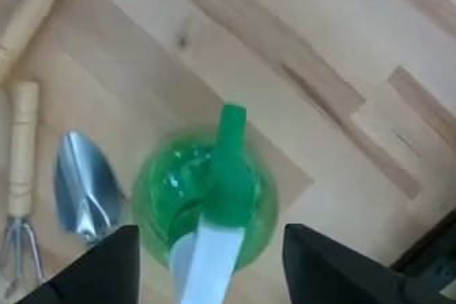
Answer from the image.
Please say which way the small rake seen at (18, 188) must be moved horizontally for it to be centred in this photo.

right

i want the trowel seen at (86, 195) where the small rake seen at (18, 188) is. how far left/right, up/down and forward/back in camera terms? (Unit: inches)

left by 1.7, up by 0.2, back by 0.3

